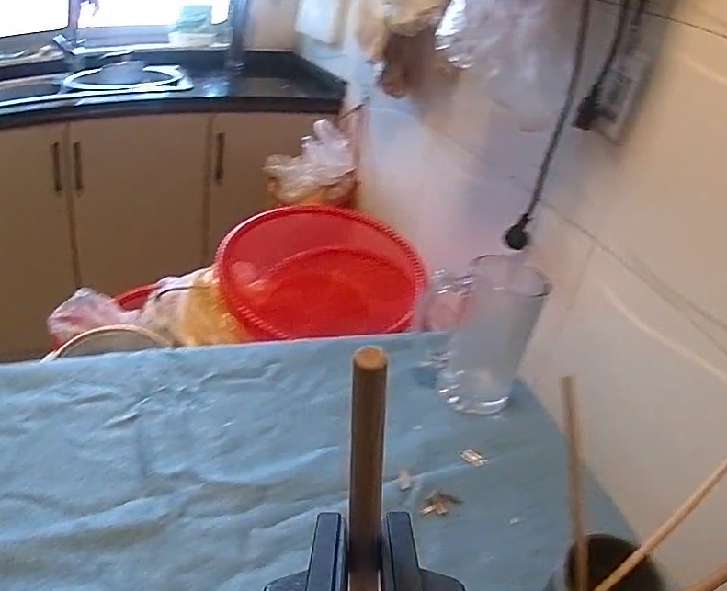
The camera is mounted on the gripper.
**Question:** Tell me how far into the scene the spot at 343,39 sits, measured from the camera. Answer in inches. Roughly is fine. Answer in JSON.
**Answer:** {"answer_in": 56}

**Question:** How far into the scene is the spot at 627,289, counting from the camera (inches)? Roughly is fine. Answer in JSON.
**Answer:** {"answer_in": 25}

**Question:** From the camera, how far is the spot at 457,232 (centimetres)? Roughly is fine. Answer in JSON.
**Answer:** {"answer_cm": 97}

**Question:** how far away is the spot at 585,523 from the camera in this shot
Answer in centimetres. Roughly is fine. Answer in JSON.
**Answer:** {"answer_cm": 47}

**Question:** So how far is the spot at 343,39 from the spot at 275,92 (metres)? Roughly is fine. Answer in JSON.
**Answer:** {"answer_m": 0.23}

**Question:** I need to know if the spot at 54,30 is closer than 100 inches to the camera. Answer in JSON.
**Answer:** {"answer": true}

